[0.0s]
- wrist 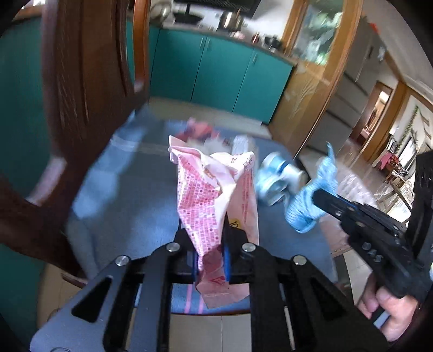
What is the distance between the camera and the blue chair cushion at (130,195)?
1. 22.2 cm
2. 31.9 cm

1. 22.2 cm

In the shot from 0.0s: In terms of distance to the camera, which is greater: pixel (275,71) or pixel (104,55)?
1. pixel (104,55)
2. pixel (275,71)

2. pixel (275,71)

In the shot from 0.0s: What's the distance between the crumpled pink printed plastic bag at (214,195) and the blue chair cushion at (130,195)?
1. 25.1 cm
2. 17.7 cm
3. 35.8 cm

2. 17.7 cm

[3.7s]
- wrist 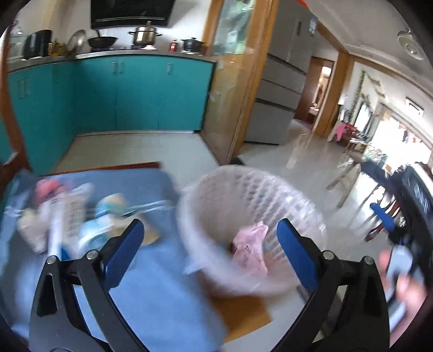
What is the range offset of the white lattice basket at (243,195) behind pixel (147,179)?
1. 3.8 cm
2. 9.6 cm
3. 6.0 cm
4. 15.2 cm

3. 6.0 cm

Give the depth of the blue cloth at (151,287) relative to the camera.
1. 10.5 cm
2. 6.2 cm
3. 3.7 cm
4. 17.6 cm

4. 17.6 cm

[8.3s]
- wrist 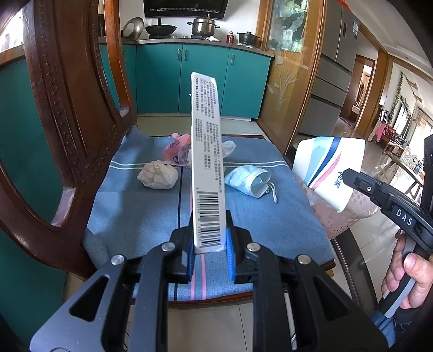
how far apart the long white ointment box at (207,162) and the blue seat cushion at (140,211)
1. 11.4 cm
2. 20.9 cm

2. 20.9 cm

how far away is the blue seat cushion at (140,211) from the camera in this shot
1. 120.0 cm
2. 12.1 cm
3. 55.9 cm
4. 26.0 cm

4. 26.0 cm

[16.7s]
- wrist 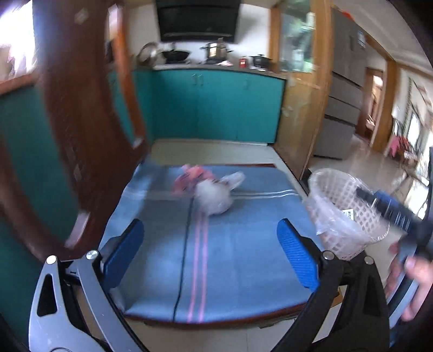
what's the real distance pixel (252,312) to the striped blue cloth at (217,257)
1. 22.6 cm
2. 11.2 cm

2. 11.2 cm

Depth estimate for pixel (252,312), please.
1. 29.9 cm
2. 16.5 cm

2. 16.5 cm

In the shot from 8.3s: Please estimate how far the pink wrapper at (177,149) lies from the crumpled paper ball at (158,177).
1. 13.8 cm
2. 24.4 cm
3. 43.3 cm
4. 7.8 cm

4. 7.8 cm

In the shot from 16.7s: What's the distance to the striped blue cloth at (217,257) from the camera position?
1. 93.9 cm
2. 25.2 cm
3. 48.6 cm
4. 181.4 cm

2. 25.2 cm

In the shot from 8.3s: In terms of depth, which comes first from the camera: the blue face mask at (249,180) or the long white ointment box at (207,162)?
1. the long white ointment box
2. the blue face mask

1. the long white ointment box

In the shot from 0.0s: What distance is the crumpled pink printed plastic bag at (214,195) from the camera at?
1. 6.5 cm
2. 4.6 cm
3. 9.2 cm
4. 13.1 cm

3. 9.2 cm

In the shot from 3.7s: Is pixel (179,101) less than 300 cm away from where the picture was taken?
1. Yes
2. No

1. Yes

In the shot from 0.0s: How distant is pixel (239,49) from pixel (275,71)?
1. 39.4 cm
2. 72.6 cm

1. 39.4 cm

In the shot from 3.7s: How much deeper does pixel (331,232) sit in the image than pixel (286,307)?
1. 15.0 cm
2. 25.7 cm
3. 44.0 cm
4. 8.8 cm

3. 44.0 cm

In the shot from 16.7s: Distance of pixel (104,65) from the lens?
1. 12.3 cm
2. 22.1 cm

2. 22.1 cm

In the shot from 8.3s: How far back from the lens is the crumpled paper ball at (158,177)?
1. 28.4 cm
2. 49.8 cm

1. 28.4 cm

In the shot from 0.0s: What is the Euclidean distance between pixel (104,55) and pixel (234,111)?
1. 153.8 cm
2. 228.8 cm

1. 153.8 cm

